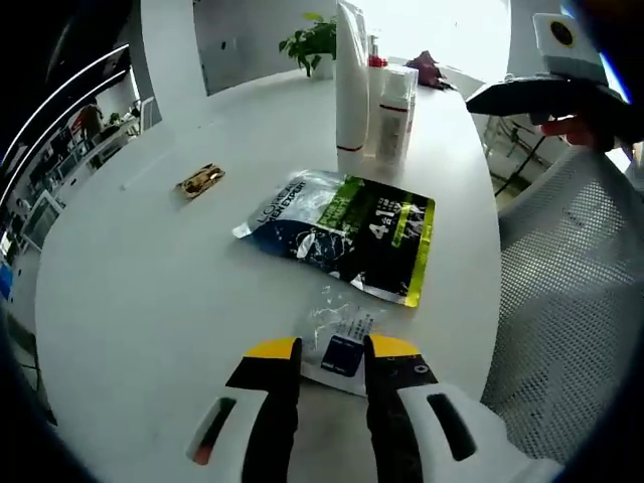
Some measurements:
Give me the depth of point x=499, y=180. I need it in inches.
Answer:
60.3in
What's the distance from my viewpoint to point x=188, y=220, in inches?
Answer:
7.8in
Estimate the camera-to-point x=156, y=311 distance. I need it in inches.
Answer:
5.2in
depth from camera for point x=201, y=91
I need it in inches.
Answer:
76.3in
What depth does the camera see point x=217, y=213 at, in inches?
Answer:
8.0in
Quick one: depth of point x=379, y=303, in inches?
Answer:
5.4in
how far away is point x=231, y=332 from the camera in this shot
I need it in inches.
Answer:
5.0in
